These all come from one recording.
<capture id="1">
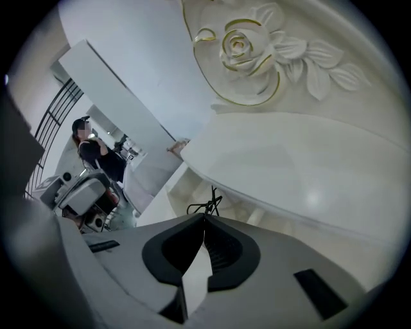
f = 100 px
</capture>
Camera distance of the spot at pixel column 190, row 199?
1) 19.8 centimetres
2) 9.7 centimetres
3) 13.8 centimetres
1
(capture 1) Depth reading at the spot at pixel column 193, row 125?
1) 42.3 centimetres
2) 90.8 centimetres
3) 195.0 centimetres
1
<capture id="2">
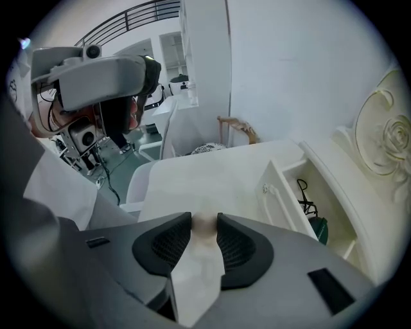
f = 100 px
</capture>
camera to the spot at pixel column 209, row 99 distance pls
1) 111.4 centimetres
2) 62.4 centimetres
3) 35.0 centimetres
2
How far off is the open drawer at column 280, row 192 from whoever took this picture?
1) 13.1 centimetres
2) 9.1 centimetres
2
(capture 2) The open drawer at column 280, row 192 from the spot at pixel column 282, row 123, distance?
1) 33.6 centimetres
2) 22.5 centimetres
1
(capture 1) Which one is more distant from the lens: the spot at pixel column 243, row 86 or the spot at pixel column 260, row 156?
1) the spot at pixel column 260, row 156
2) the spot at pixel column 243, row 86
2
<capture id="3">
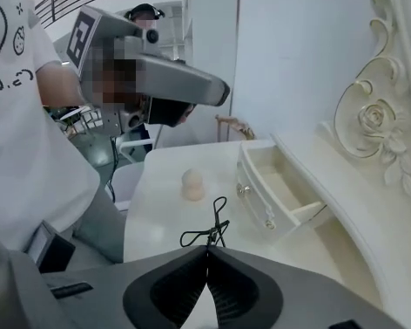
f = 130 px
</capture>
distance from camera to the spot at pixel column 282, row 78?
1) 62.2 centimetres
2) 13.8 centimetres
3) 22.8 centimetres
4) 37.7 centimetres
4
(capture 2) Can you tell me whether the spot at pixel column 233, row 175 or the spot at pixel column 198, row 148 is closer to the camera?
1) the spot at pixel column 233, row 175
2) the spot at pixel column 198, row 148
1
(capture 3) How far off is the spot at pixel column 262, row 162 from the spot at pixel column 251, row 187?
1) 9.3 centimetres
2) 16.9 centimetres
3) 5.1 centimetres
1
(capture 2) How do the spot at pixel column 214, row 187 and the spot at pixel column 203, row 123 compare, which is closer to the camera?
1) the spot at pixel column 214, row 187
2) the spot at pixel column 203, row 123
1
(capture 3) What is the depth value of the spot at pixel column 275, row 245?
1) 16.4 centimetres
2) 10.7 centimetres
1
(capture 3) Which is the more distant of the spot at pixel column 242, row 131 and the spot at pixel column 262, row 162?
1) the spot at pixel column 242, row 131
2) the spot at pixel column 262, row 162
1
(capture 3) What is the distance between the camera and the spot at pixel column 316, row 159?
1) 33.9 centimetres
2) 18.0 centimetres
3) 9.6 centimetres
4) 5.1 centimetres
2
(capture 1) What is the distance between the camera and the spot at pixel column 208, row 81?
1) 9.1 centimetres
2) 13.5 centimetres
2
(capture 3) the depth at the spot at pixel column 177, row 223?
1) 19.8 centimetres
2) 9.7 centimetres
1
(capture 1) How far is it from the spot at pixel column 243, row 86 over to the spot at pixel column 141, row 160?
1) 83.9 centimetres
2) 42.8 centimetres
1
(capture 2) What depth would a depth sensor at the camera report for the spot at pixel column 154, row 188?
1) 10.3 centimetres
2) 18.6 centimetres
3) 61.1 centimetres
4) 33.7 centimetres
2
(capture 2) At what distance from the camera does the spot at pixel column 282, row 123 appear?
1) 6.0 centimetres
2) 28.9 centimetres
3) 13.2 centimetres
2
